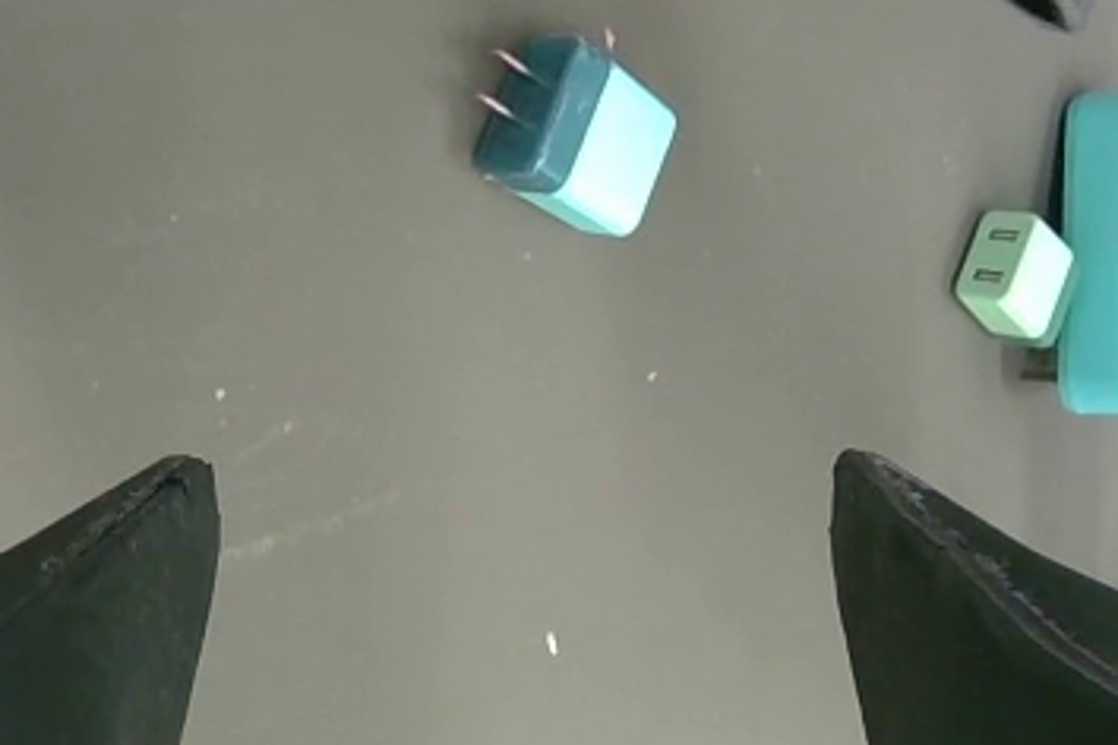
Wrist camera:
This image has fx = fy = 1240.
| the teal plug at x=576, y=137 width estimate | 2 inches. |
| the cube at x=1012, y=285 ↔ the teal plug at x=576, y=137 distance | 9 inches. |
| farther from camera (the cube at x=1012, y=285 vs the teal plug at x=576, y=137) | The cube. |
